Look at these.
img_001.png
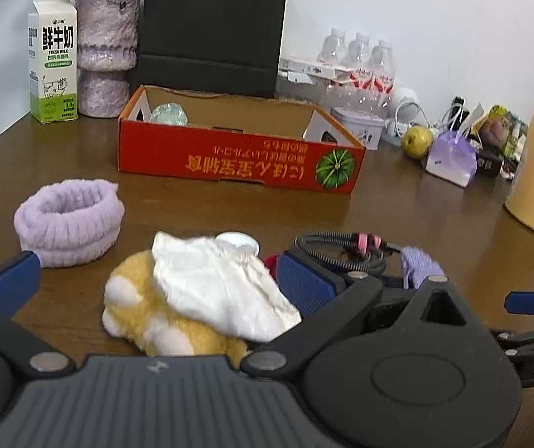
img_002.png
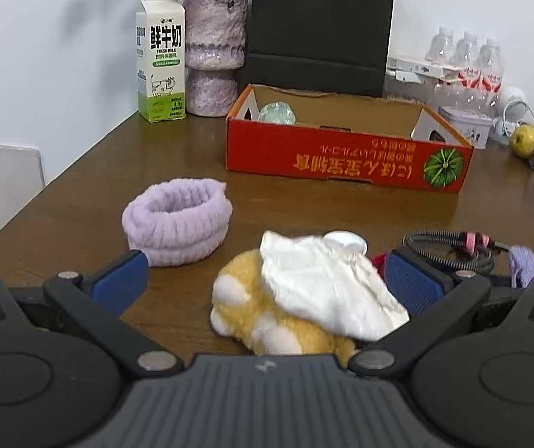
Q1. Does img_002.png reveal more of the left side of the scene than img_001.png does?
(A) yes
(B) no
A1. A

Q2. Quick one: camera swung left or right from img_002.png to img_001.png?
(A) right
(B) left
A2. A

